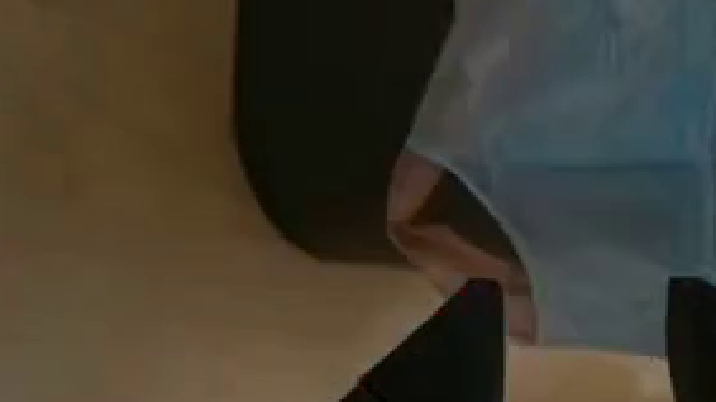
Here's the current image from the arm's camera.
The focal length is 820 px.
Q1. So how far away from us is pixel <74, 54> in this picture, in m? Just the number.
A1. 0.195

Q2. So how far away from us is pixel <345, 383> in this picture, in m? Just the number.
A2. 0.261

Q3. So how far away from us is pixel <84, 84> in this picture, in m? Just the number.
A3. 0.196

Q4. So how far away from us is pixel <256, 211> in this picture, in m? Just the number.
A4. 0.237

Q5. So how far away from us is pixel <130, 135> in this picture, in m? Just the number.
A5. 0.205

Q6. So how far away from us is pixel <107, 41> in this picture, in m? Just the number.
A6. 0.201

